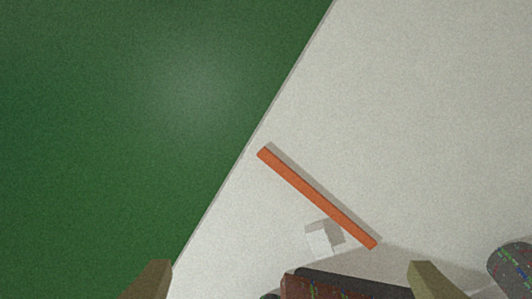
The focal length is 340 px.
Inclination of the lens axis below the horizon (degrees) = 66
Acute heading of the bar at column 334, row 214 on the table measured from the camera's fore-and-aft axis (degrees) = 49
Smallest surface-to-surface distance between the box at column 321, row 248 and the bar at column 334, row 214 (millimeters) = 15
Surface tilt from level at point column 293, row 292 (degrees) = 90
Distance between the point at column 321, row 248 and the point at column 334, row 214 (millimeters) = 56
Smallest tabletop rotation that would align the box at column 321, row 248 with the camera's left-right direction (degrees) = 68
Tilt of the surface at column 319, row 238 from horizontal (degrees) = 0
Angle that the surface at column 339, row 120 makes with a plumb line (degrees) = 90
